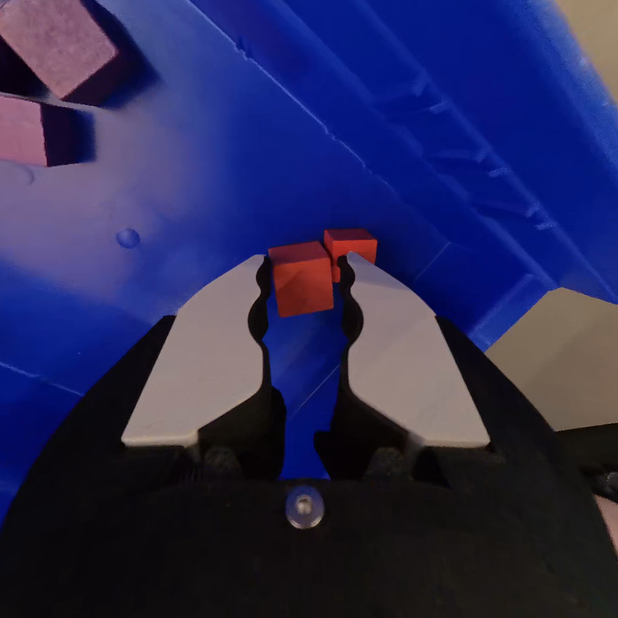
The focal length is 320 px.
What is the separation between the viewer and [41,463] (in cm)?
6.0

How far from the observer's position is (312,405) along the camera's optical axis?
0.200 meters

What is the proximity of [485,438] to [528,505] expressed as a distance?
1.2cm

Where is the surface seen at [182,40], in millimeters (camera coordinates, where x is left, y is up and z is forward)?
(48, 102, 112)

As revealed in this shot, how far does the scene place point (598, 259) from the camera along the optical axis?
8.9 centimetres

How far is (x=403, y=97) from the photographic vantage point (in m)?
0.076

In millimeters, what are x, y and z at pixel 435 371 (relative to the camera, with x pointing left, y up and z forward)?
(-29, -14, 77)

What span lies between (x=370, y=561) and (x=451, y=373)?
44 millimetres

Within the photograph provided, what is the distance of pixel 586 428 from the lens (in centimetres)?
26.9

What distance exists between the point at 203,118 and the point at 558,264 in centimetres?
14.2

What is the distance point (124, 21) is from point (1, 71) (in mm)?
44

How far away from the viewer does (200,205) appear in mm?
141

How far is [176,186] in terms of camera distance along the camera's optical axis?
13.6cm

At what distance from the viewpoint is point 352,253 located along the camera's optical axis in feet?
0.400

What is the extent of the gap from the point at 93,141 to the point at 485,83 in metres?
0.139

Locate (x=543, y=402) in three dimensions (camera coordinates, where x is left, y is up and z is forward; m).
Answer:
(-0.172, -0.067, 0.247)

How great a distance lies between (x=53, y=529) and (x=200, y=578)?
1.04 inches

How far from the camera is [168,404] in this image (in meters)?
0.069
